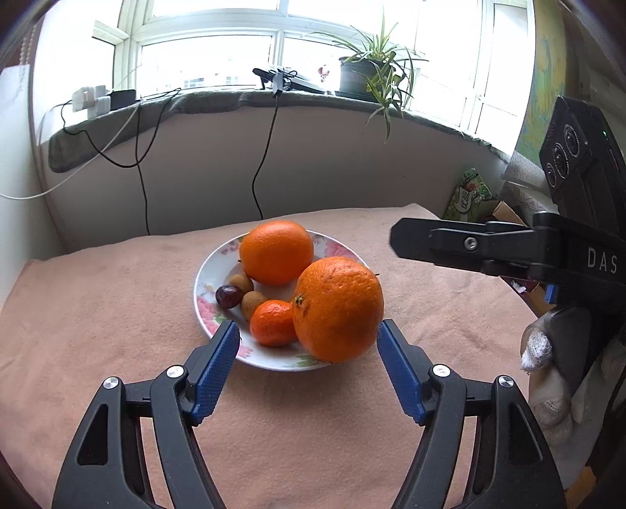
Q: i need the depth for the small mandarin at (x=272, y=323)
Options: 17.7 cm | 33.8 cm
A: 17.7 cm
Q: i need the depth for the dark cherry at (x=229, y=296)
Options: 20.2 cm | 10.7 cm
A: 20.2 cm
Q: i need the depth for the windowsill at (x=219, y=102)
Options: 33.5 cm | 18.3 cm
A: 33.5 cm
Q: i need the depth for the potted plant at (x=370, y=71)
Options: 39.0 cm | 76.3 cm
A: 39.0 cm
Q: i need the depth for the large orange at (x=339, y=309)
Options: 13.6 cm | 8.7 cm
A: 13.6 cm
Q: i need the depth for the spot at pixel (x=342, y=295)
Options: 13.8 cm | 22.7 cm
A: 13.8 cm
